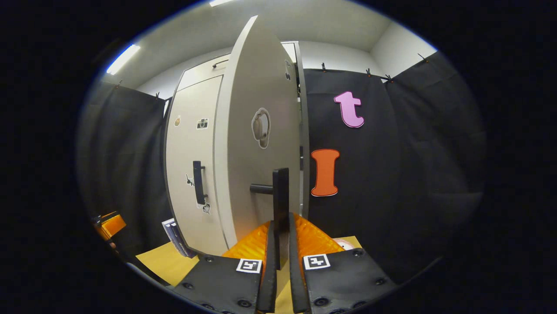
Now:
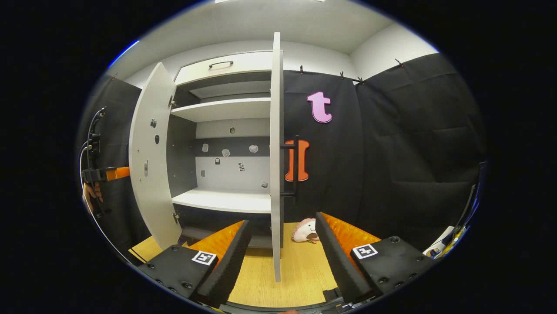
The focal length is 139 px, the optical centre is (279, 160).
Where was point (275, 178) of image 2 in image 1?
moved
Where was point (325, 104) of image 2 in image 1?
[355, 106]
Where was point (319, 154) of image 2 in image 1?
[350, 164]
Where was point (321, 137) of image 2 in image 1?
[353, 145]
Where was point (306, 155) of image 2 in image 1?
[335, 166]
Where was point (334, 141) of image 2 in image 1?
[367, 149]
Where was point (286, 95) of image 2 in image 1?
[310, 96]
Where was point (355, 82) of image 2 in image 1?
[383, 80]
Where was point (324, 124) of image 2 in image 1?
[356, 129]
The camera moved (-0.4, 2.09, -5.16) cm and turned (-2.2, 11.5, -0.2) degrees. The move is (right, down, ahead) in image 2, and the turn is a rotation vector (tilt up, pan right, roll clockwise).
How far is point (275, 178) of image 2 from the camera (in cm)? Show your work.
Match in image 1: it moved, so can't triangulate
Estimated depth ~ 9.1 cm
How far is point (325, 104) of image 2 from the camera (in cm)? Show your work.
Match in image 1: (355, 106)
Lens distortion: too large to triangulate
Estimated depth ~ 39.2 cm
